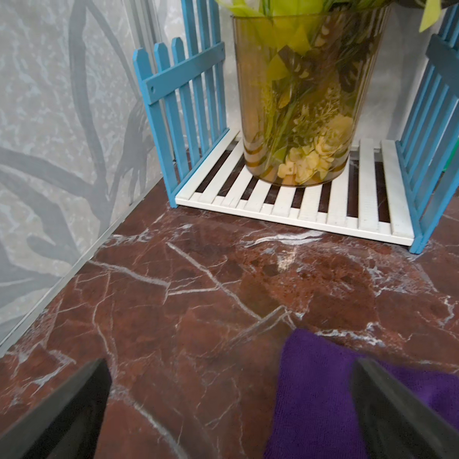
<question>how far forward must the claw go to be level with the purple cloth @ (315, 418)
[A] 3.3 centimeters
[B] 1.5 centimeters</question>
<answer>[A]</answer>
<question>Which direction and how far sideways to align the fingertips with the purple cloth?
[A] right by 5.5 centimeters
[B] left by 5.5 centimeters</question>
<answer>[A]</answer>
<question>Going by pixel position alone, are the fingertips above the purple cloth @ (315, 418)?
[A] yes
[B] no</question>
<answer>[A]</answer>
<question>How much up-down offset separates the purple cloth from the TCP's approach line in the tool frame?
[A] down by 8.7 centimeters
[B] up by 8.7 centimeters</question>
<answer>[A]</answer>
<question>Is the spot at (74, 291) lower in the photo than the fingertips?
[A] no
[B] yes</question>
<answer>[A]</answer>
